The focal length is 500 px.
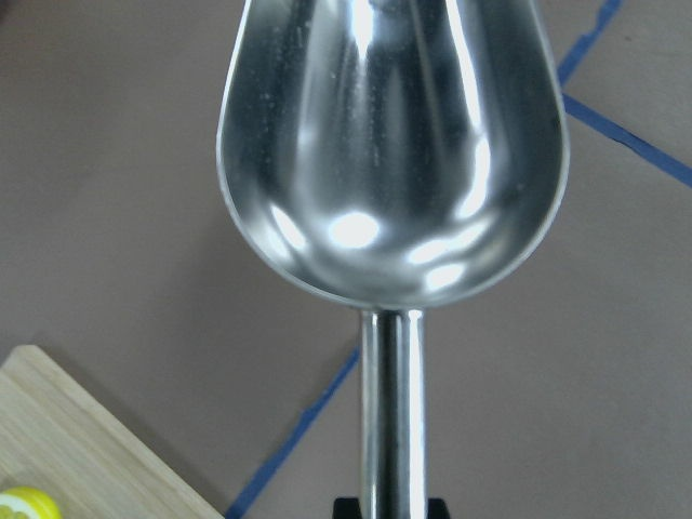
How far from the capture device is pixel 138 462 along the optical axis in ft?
1.028

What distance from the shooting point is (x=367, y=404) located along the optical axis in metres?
0.118

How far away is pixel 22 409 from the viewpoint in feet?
1.066

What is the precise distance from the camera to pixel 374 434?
4.50 inches

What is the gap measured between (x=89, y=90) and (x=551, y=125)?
345 millimetres

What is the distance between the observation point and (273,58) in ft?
0.513

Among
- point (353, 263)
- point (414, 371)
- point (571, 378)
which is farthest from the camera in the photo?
point (571, 378)

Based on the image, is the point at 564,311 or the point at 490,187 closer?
the point at 490,187

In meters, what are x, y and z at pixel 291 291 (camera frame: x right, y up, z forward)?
(-0.037, -0.022, 0.329)

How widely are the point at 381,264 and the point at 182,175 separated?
251 mm

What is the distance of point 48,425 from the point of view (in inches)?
12.64

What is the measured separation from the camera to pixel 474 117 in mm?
152

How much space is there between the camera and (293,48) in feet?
0.513

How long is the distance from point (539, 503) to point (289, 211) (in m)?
0.246

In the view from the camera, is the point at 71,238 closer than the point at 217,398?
No

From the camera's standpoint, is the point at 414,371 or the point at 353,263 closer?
the point at 414,371

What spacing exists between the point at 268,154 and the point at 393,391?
0.081m

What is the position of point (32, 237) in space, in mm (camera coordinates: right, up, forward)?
(-227, 15, 360)

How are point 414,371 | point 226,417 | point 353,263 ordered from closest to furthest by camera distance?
point 414,371, point 353,263, point 226,417

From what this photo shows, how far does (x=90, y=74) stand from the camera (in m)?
0.372

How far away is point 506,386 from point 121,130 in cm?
31.6

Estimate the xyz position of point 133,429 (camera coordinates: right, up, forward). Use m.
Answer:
(-0.141, -0.114, 0.330)

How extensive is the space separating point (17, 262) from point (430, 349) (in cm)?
29.8
